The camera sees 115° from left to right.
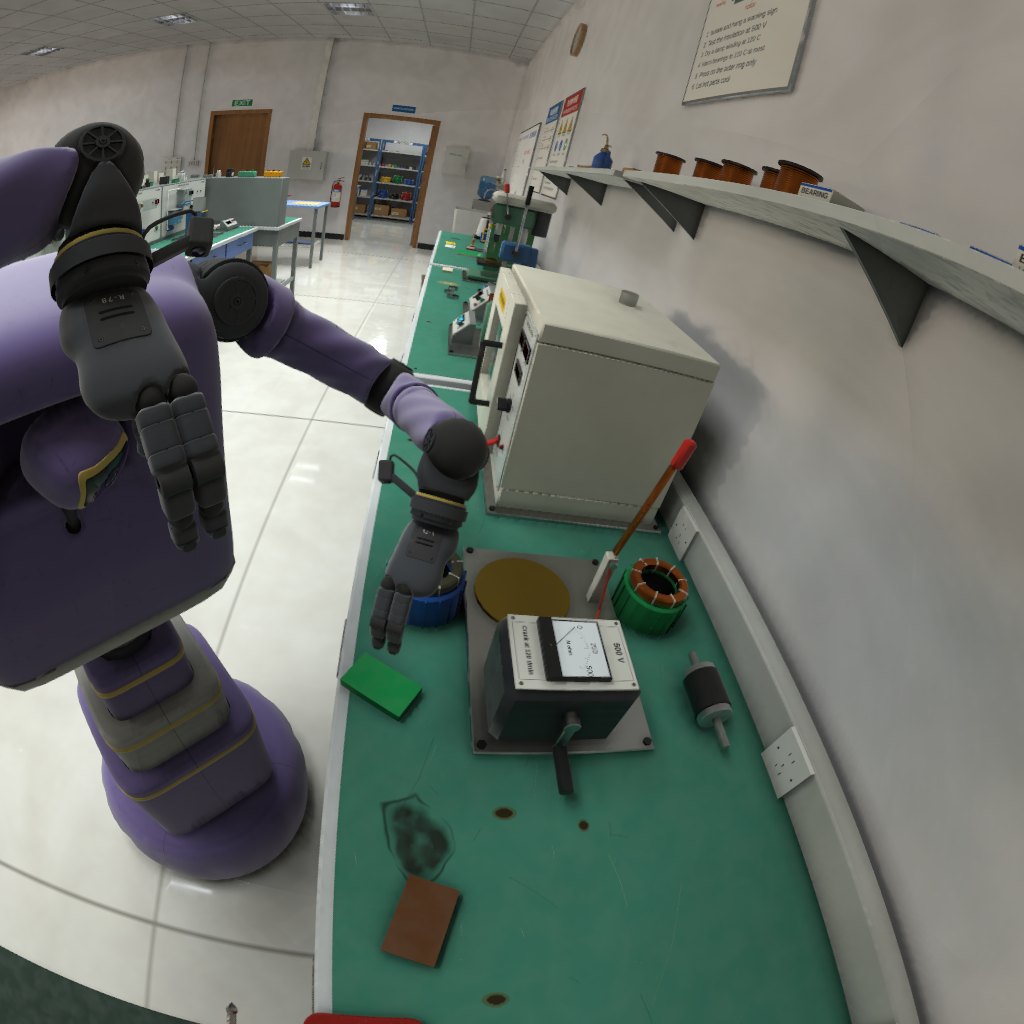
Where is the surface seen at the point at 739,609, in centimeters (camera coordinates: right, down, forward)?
(41.1, 17.6, 85.1)

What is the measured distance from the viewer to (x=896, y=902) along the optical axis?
0.411 metres

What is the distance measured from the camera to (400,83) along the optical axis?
565.8 cm

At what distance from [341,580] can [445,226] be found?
723.3 cm

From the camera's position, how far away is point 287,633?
5.187 ft

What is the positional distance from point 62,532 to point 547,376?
0.775 metres

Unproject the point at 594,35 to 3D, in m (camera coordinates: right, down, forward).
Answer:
(0.549, -3.173, 2.331)

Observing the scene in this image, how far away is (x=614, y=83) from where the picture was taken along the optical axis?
1.923 meters

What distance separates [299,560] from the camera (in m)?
1.851

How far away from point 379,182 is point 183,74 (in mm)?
4928

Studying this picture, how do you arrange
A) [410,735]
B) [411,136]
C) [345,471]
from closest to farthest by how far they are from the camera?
[410,735] → [345,471] → [411,136]

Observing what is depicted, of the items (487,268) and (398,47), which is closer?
(487,268)

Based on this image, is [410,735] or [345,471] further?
[345,471]

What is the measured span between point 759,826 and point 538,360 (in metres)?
0.841

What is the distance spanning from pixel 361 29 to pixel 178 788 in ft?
27.103

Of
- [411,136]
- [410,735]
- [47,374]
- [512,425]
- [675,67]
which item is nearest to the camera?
[47,374]

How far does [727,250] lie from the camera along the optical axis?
1.059 m

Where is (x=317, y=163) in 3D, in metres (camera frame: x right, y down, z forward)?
(-2.973, -5.328, 6.177)

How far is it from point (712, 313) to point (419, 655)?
40.21 inches

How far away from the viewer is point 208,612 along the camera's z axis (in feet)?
5.078

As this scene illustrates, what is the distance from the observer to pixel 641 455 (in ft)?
3.313

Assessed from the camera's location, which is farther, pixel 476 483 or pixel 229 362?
pixel 229 362

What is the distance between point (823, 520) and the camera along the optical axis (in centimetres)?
74.2
